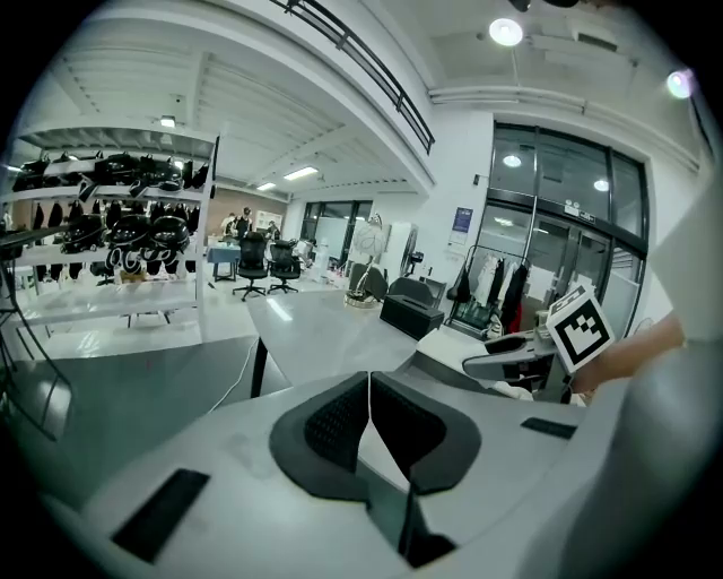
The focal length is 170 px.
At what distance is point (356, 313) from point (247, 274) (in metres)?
2.759

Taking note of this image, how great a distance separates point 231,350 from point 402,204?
12.178 ft

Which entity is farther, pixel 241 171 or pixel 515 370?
pixel 241 171

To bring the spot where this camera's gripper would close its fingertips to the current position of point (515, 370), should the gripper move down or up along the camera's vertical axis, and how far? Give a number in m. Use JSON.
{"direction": "down", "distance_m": 0.046}

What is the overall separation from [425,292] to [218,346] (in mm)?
1816

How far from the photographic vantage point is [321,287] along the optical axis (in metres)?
4.115

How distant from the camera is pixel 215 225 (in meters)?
3.995

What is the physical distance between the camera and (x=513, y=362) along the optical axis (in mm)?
158

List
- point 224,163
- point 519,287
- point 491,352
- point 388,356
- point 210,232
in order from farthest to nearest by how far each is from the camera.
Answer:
point 210,232, point 224,163, point 519,287, point 388,356, point 491,352

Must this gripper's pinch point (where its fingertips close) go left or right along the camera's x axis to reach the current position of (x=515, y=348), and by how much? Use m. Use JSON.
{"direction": "right", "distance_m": 0.226}

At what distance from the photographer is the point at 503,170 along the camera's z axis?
2.348 metres

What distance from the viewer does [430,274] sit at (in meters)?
3.087

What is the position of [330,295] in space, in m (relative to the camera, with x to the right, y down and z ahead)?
(-0.162, 0.029, 0.804)

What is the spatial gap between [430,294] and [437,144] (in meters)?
3.421

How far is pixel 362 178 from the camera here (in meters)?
3.519

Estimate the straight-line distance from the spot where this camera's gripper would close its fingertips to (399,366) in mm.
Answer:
217

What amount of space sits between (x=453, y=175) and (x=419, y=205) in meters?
0.872

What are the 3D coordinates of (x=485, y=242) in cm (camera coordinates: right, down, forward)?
(222.6, -87.3, 271.6)

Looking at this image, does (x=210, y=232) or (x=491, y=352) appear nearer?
(x=491, y=352)

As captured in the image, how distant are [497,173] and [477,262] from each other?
6.118ft

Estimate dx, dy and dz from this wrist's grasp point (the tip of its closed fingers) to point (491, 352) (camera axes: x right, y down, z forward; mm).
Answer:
(198, 48, 120)

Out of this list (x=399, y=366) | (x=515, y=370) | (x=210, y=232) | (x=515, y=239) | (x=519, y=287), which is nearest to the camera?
(x=515, y=370)

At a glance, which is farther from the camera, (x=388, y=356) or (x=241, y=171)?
(x=241, y=171)

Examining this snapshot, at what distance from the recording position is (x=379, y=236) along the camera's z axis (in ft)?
2.078

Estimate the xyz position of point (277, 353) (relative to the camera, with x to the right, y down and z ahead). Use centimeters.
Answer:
(-18.9, 13.8, 33.5)

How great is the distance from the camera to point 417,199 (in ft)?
10.329

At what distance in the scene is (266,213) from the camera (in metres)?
4.798
